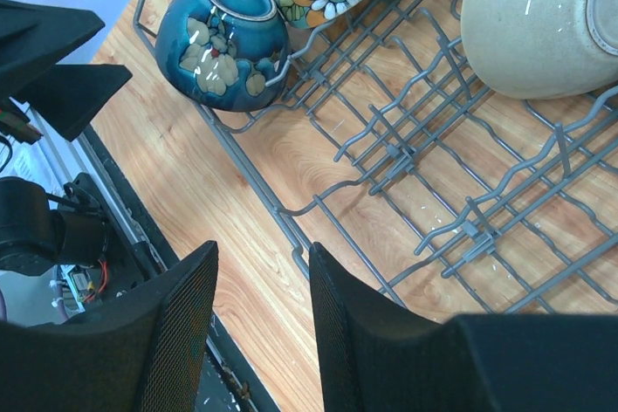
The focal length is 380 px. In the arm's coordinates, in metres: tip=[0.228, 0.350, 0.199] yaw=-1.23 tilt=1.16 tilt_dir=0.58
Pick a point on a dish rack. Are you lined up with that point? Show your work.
Dish rack: pixel (439, 98)
Where the gripper would land if it went straight down: (377, 269)
Gap right in the image ≈ 0.059 m
Gap up in the image ≈ 0.134 m
Image right, in the arm's axes = (cos(yaw), sin(yaw)) = (cos(-1.23), sin(-1.23)) = (0.334, -0.942)
Image up, in the arm's axes = (-sin(yaw), cos(yaw)) = (0.942, 0.334)
Move = gap right × image right + gap up × image up = 0.059 × (0.334, -0.942) + 0.134 × (0.942, 0.334) = (0.146, -0.011) m
New position = tip + move = (0.228, 0.350) + (0.146, -0.011) = (0.374, 0.339) m
Distance to move = √(0.146² + (-0.011)²) = 0.146 m
Lined up (within 0.02 m)? 0.146 ≥ 0.02, so no
